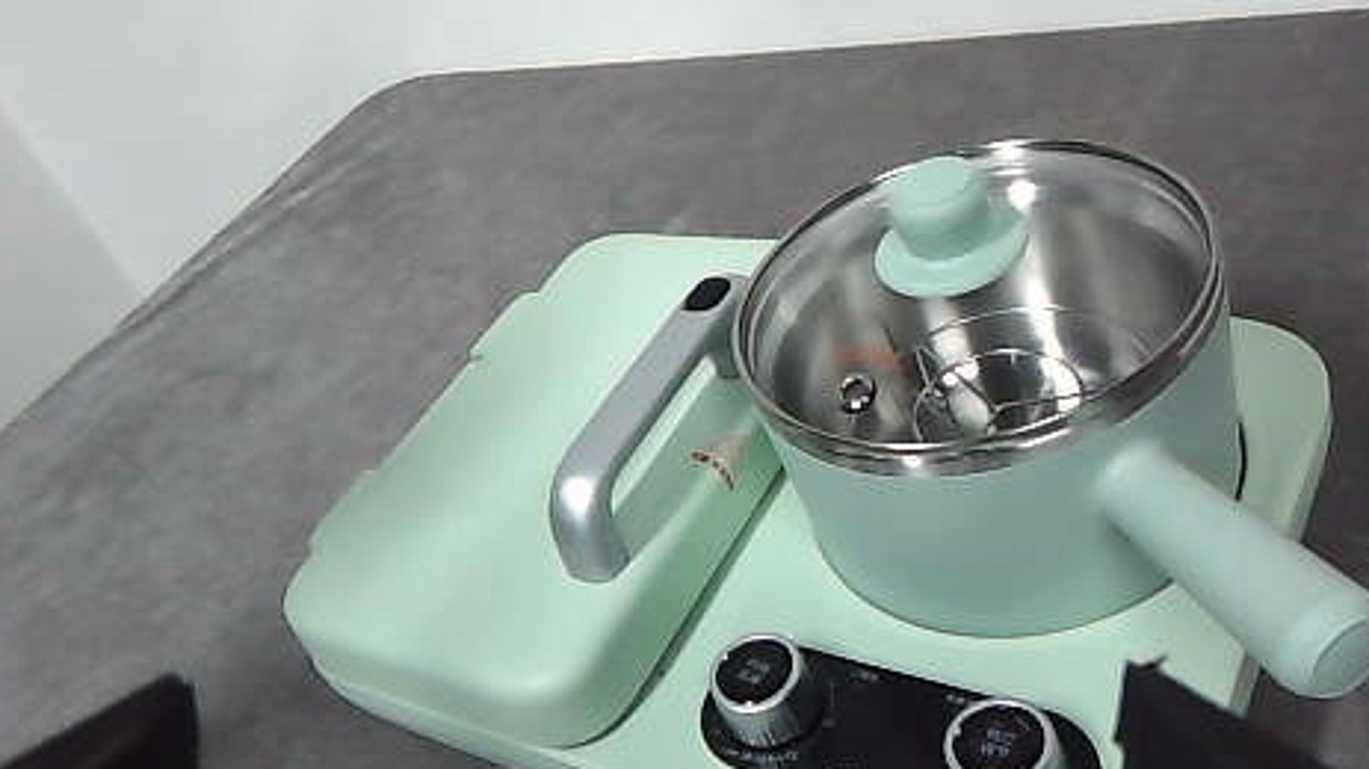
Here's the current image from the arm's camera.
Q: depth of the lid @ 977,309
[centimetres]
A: 42.8
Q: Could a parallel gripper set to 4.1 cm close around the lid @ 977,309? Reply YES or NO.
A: NO
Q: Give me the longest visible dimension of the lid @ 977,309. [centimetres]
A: 15.0
